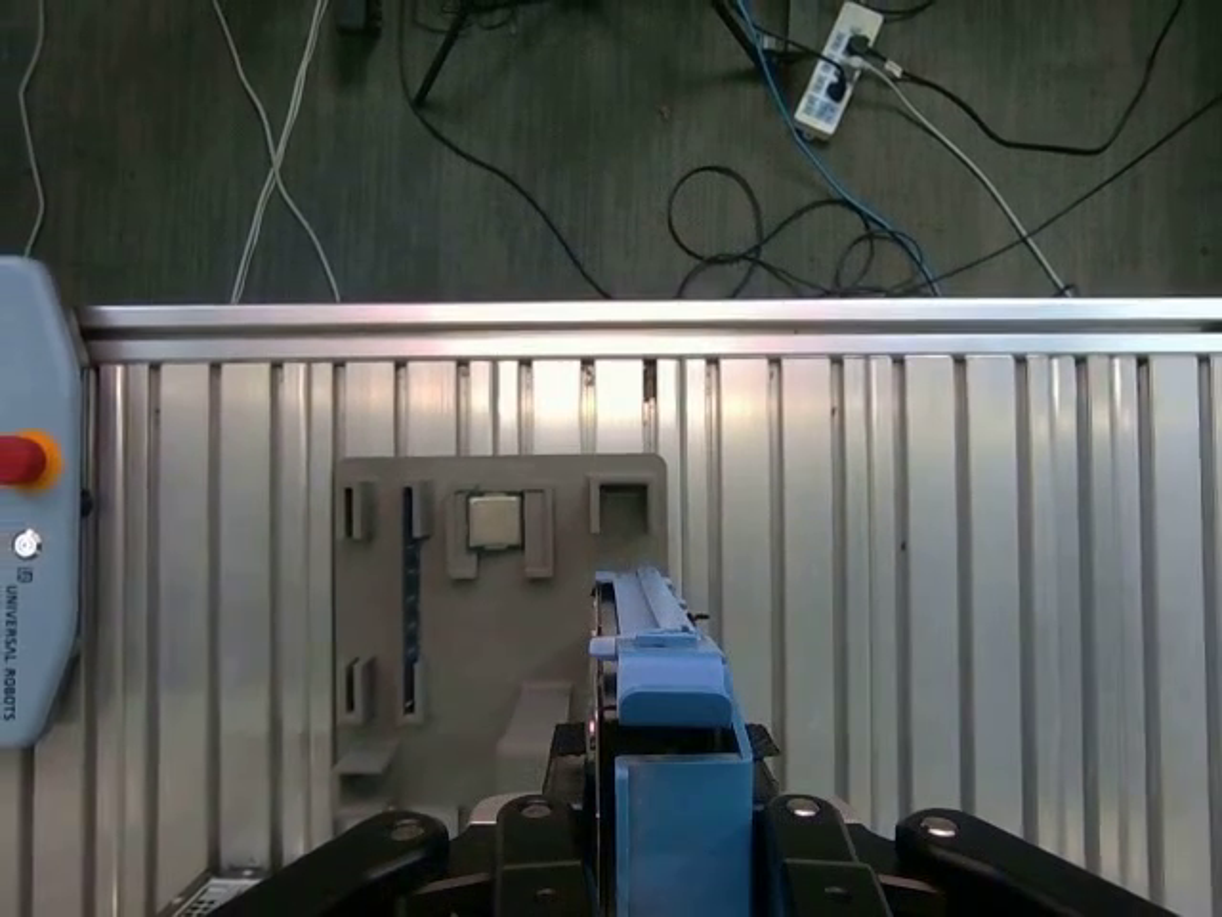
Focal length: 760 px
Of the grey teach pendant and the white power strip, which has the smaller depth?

grey teach pendant

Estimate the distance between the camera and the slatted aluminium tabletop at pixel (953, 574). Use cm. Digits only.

48.3

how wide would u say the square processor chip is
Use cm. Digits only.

3.3

